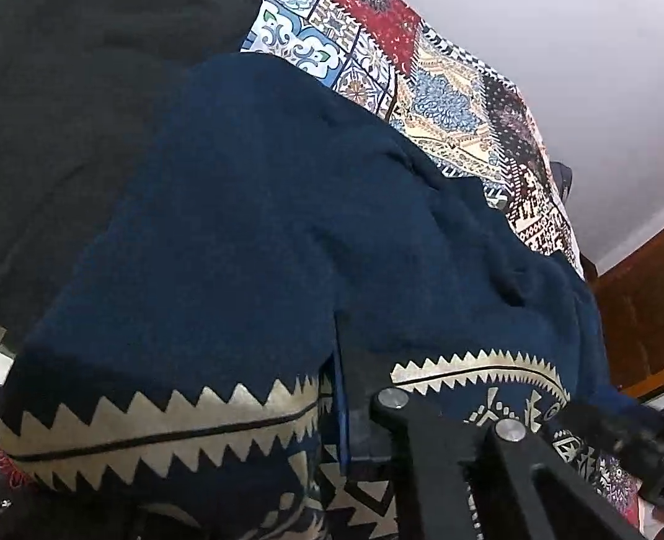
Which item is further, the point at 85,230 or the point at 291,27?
the point at 291,27

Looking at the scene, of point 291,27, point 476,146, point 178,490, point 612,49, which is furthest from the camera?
point 612,49

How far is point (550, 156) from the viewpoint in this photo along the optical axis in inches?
56.31

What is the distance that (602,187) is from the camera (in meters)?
1.496

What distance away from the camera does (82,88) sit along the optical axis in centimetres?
11.8

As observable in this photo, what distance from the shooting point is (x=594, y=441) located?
13.3cm

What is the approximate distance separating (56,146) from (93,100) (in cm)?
3.1

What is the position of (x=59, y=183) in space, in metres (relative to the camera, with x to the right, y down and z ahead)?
(-0.087, -0.025, 0.096)

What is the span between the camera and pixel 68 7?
0.120m

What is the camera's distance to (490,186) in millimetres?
428

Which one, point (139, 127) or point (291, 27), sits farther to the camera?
point (291, 27)

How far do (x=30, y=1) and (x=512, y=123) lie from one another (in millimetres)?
636

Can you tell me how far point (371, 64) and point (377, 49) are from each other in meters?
0.041

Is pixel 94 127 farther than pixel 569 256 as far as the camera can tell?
No

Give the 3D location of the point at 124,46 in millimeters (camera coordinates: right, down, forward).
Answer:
(-100, -105, 140)

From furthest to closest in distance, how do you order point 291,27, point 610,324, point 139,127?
point 610,324 → point 291,27 → point 139,127

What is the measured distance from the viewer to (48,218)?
0.091 metres

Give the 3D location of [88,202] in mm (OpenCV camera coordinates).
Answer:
(-75, -19, 99)

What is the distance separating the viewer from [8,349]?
13.0 centimetres

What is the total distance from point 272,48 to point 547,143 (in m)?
1.475

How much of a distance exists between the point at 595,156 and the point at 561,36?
61.8 centimetres

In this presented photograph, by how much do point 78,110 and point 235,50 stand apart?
0.390ft

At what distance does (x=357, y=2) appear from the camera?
1.379 feet
